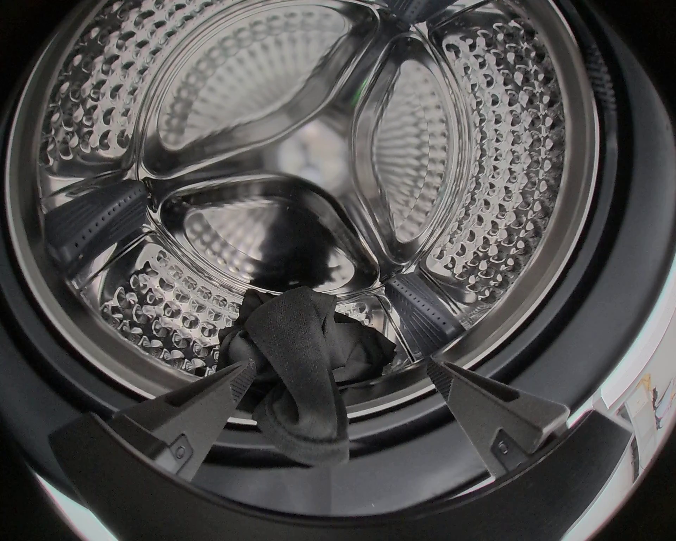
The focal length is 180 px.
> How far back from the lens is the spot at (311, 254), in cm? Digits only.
30.0
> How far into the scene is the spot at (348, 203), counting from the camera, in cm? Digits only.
23.6
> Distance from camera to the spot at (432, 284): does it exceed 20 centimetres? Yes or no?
yes
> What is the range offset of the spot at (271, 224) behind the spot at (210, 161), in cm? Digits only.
7.4
